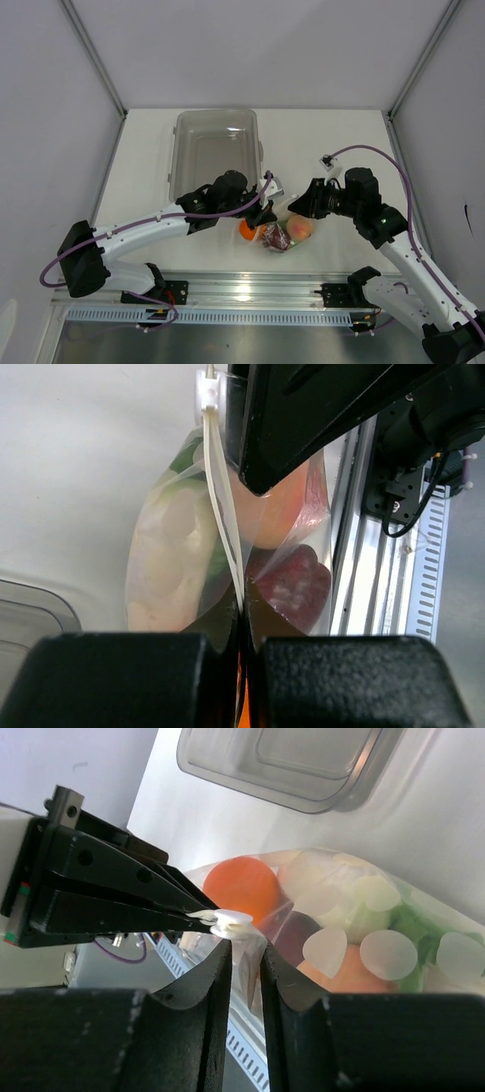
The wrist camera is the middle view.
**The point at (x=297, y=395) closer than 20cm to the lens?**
yes

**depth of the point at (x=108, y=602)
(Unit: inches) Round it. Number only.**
12

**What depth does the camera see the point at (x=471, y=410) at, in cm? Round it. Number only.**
27

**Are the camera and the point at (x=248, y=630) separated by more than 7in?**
no

